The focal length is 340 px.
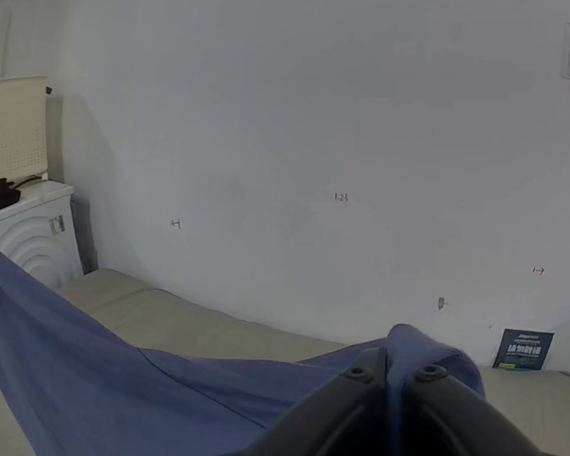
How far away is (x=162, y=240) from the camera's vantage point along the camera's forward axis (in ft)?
4.403

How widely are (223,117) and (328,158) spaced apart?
0.382 meters

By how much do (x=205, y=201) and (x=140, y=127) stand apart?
1.400 ft

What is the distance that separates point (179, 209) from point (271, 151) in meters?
0.457

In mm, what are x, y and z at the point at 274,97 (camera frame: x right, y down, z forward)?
(-46, -380, 957)

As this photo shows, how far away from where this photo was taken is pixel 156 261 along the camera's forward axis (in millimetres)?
1395

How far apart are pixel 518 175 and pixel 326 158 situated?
1.771ft

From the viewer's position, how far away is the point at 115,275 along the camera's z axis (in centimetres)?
140.4

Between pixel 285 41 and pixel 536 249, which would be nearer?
pixel 536 249

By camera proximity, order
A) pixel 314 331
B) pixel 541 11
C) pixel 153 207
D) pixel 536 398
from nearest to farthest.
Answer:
1. pixel 541 11
2. pixel 536 398
3. pixel 314 331
4. pixel 153 207

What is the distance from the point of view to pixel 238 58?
3.209 ft

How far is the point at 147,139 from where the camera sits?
48.91 inches

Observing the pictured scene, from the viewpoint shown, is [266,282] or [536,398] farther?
[266,282]

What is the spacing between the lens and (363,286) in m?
1.000

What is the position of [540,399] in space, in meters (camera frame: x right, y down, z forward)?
(0.669, 0.512, 0.665)

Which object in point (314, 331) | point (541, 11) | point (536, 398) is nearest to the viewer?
point (541, 11)

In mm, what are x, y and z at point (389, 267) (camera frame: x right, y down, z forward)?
(303, 119, 946)

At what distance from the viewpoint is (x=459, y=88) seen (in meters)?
0.721

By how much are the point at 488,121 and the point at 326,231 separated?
0.559 m

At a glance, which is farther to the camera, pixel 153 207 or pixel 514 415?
pixel 153 207

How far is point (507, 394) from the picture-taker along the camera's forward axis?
72.8cm

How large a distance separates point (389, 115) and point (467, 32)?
31.3cm

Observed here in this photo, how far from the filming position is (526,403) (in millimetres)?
673
